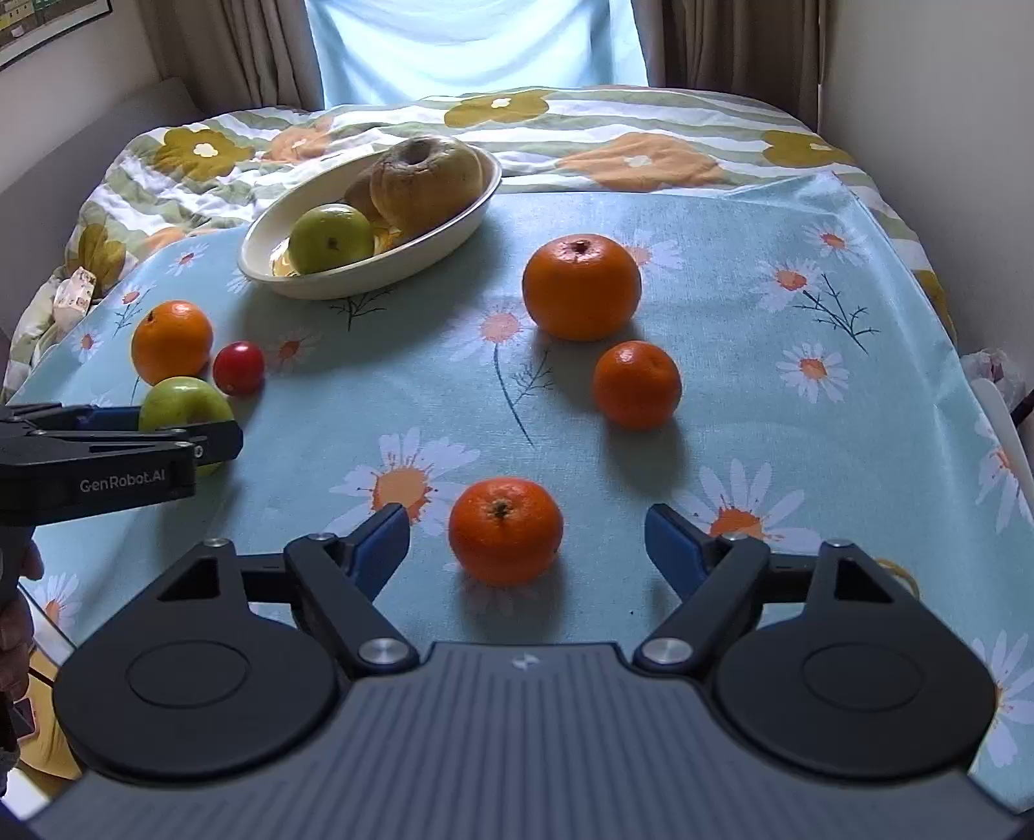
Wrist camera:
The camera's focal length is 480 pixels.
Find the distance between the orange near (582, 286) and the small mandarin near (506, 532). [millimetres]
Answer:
117
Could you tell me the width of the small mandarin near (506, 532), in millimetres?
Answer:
38
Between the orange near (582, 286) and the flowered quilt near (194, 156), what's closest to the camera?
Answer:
orange
